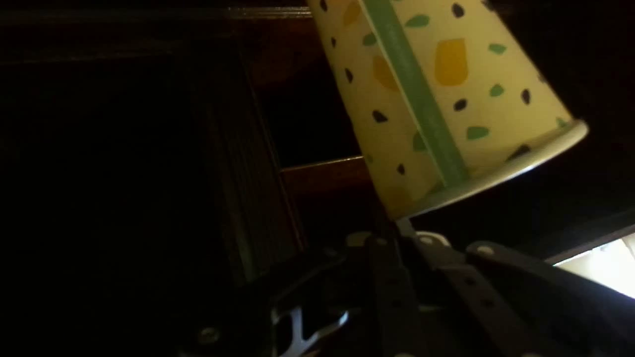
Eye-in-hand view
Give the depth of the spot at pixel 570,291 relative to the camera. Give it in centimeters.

9.4 centimeters.

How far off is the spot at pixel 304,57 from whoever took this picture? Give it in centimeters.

35.4 centimeters.

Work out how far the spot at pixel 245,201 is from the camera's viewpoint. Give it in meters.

0.247 meters.

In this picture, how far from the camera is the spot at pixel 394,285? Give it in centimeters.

9.3 centimeters.

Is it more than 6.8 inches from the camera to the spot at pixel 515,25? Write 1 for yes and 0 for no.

1

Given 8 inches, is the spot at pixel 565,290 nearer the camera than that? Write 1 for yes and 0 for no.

1

